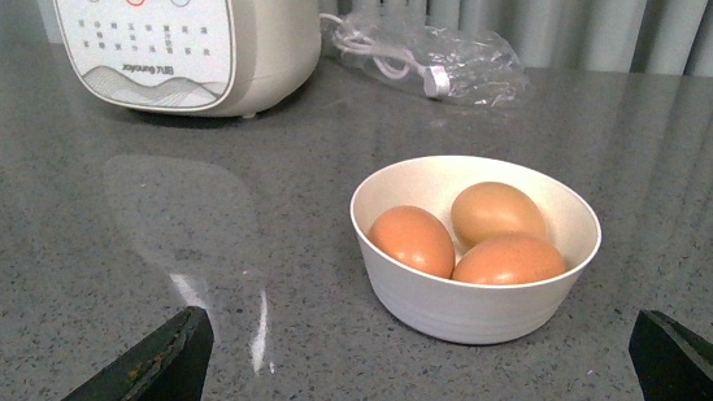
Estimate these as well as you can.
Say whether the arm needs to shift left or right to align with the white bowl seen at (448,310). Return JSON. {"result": "right"}
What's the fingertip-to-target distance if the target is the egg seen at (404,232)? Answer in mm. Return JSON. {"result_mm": 147}
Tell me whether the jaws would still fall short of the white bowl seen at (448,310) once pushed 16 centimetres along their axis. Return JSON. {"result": false}
